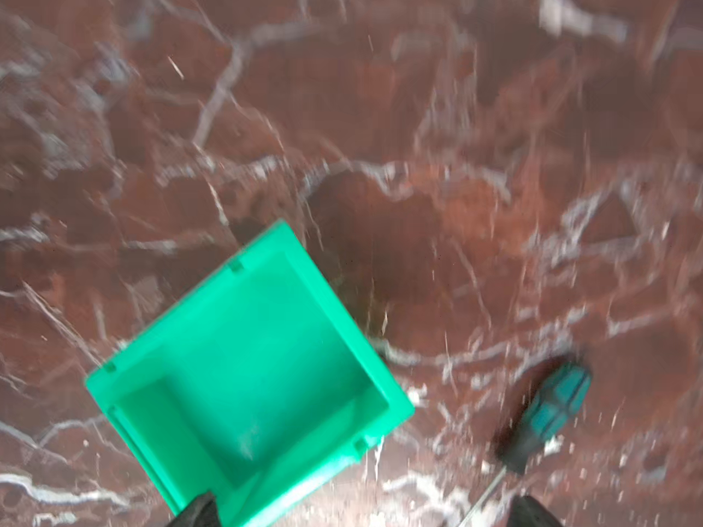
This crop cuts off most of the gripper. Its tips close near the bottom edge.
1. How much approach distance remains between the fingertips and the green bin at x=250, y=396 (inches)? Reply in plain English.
The approach-axis offset between the TCP and the green bin at x=250, y=396 is 6.2 inches.
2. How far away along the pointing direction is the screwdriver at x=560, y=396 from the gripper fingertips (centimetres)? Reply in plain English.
Along where the gripper points, the separation between its tips and the screwdriver at x=560, y=396 is 13.0 centimetres.
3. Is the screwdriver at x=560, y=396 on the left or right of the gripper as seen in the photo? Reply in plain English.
To center on the screwdriver at x=560, y=396, the arm must translate right.
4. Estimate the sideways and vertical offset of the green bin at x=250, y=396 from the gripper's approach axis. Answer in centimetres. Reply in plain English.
The alignment correction needed for the green bin at x=250, y=396 in the tool frame is 8.1 centimetres left and 9.9 centimetres down.
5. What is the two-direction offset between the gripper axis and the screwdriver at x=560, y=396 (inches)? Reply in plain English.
In the end effector's frame, pointing the fingers straight at the screwdriver at x=560, y=396 calls for a shift of 5.4 inches right and 3.0 inches down.
